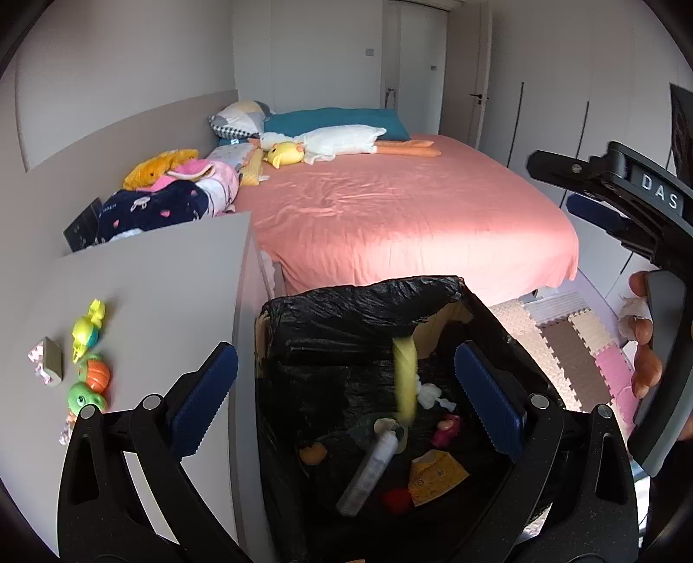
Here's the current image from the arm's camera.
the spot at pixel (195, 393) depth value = 3 in
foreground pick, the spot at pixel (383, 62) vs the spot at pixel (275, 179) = the spot at pixel (275, 179)
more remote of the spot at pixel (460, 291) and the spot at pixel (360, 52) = the spot at pixel (360, 52)
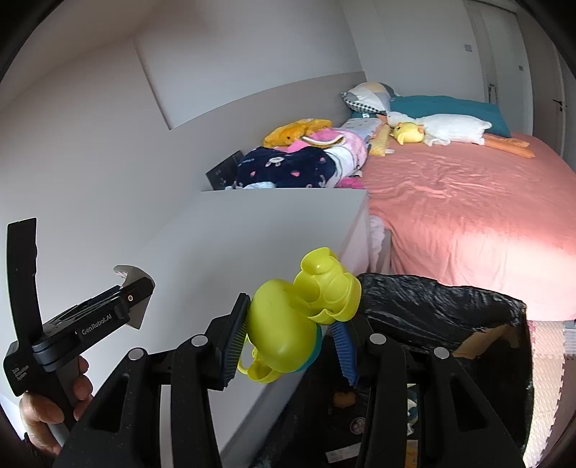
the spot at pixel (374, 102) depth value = 54 in
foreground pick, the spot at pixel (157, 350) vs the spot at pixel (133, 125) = the spot at pixel (157, 350)
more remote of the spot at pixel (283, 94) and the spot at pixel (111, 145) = the spot at pixel (283, 94)
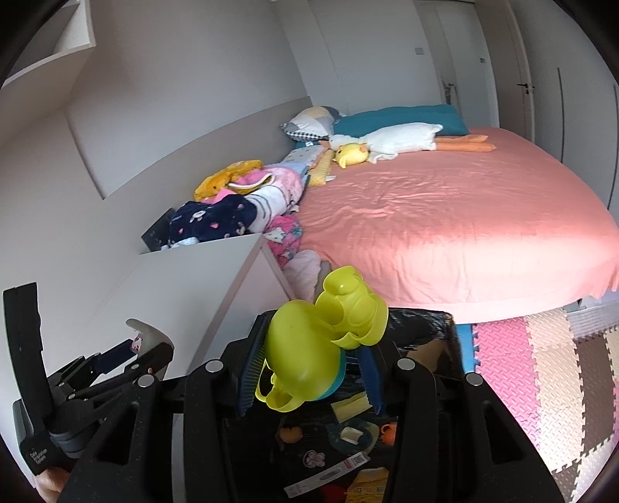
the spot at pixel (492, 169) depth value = 34 in
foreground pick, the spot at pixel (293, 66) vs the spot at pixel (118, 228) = the spot at pixel (118, 228)
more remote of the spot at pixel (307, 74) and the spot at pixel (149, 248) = the spot at pixel (307, 74)
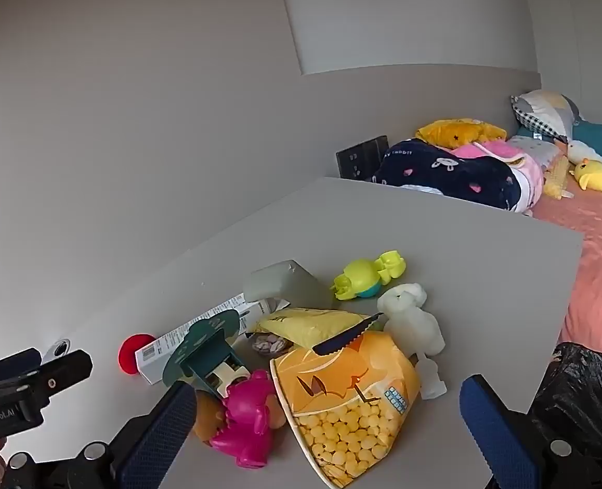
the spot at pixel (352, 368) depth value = 8 in
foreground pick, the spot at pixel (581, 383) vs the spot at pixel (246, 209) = the spot at pixel (581, 383)
